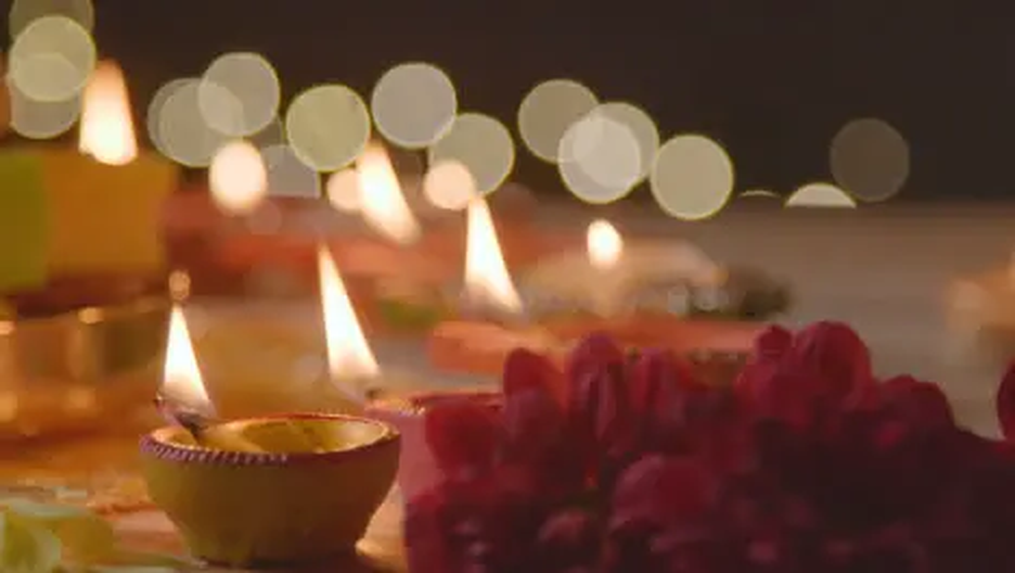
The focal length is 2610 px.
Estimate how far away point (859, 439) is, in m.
0.590
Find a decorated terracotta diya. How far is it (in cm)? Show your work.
Position in the image: (272, 485)
Opposite edges: (150, 491), (393, 478)
Apparent size = √((393 − 150)² + (491 − 478)²) = 243 px
Physical size ≈ 6.1 cm
Depth = focal length × physical size / apparent size = 2610 × 6.1 / 243 = 65.5 cm
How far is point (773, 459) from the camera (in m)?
0.589
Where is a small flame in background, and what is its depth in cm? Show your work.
Position in the image: (343, 328)
Opposite edges: (322, 246), (361, 389)
Apparent size = √((361 − 322)² + (389 − 246)²) = 148 px
Physical size ≈ 4.0 cm
Depth = focal length × physical size / apparent size = 2610 × 4.0 / 148 = 70.5 cm
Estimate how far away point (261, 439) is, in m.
0.672
